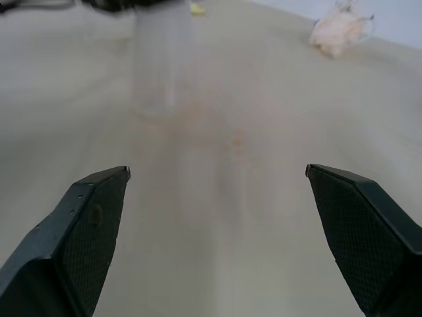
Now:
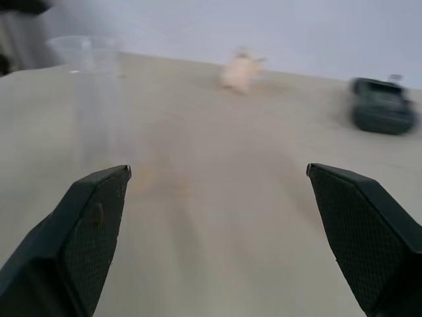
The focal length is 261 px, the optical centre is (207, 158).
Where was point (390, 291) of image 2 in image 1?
on the gripper
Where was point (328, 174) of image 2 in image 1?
on the gripper
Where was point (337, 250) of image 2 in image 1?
on the gripper
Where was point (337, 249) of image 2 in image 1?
on the gripper
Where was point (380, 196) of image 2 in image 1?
on the gripper
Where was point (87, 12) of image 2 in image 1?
out of view
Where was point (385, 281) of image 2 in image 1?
on the gripper
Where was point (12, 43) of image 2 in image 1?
out of view
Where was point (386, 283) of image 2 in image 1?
on the gripper
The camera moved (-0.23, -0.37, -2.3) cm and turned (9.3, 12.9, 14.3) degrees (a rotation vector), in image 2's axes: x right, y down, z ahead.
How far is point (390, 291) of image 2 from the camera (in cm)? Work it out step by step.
Same point in image 1: it moves with the camera, so can't triangulate
Depth by eye ≈ 6.0 cm
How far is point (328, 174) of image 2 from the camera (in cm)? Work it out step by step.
Same point in image 1: it moves with the camera, so can't triangulate
Depth by eye ≈ 8.7 cm
